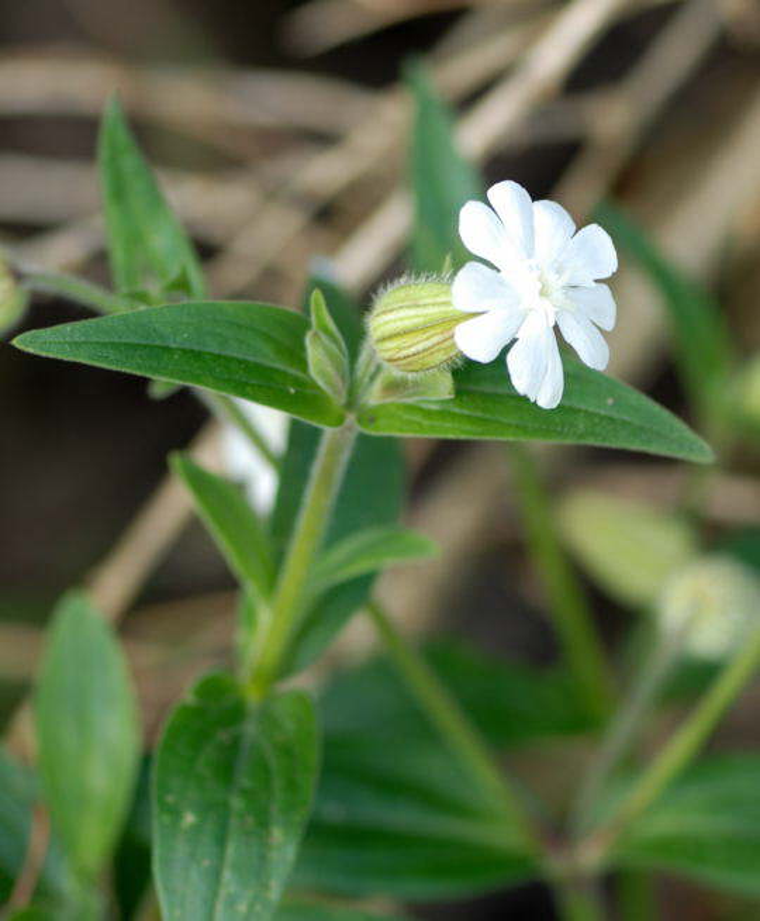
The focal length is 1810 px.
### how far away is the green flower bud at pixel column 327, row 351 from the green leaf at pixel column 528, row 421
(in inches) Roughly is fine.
1 in

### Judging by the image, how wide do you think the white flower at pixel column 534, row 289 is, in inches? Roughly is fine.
1 in

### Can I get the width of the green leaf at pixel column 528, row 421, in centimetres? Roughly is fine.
1 cm

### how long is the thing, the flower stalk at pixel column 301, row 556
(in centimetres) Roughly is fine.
3 cm

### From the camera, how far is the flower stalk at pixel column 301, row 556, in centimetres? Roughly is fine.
21 cm

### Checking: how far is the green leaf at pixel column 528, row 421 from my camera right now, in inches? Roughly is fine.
8 in

